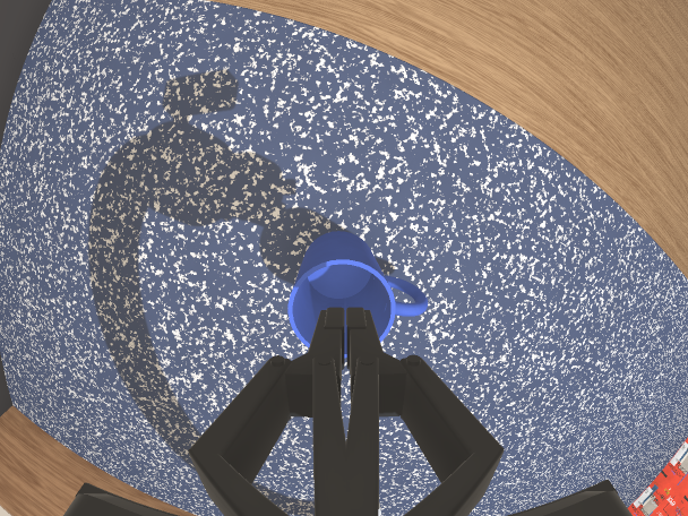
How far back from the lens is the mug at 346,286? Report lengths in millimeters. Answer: 315 millimeters
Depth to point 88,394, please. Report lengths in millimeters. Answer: 350 millimeters
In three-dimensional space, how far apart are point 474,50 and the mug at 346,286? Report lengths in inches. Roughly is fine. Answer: 50 inches
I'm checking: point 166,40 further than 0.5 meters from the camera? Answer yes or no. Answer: no
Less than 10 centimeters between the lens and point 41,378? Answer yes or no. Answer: no
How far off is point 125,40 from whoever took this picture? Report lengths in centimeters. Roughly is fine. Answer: 24 centimeters
